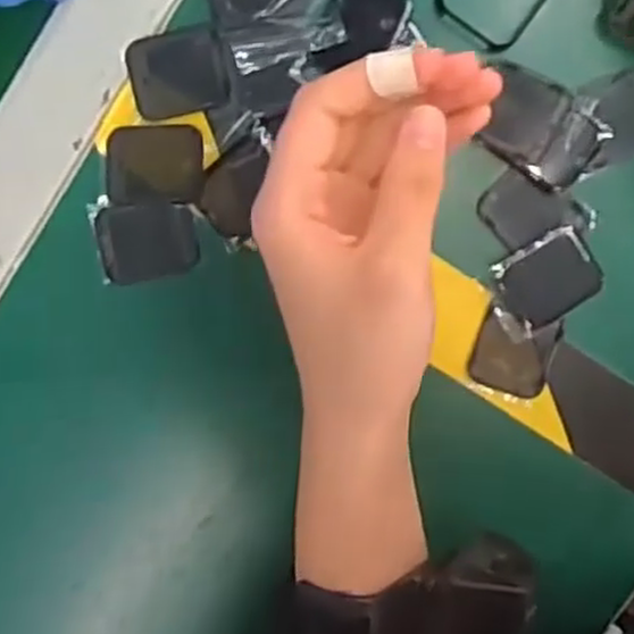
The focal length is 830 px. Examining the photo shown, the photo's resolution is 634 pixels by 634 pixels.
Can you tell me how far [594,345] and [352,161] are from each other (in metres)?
0.139

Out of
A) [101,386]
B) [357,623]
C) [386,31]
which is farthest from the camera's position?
[101,386]

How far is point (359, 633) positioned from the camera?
11.59 inches

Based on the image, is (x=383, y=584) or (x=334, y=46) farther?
(x=334, y=46)

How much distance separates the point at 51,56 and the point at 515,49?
0.615 ft

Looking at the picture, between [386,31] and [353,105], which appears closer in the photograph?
[353,105]

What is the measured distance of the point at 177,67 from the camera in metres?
0.337

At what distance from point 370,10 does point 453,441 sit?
17.9 cm

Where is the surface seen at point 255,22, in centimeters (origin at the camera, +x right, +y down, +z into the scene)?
(-2.5, -11.8, 33.5)

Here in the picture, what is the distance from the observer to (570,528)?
355mm

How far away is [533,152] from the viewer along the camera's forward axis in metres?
0.340

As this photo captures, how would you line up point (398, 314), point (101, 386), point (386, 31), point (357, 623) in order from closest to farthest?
point (398, 314), point (357, 623), point (386, 31), point (101, 386)

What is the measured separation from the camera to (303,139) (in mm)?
264

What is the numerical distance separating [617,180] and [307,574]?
20.0 cm

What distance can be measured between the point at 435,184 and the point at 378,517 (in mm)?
114

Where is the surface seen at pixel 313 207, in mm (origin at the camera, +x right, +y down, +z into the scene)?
(-1, -35, 267)

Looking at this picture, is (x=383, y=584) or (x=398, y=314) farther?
(x=383, y=584)

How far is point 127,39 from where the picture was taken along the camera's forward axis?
0.332 m

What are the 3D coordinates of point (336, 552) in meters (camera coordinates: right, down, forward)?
(0.007, 0.083, 0.292)

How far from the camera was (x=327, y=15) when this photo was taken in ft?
1.102

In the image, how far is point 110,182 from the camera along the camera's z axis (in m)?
0.341

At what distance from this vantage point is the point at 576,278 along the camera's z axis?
34.9 centimetres

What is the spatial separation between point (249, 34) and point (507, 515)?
22.5 cm
